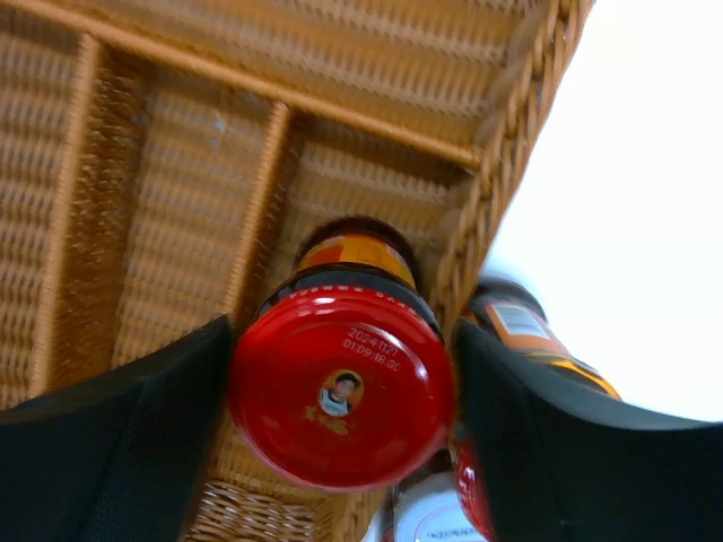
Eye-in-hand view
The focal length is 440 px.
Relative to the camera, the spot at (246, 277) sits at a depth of 8.5 inches.
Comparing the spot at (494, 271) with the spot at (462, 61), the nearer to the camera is the spot at (462, 61).
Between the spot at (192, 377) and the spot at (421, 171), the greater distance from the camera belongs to the spot at (421, 171).
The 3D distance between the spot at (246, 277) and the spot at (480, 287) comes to 5.1 inches.
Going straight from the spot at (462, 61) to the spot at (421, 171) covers 2.2 inches.
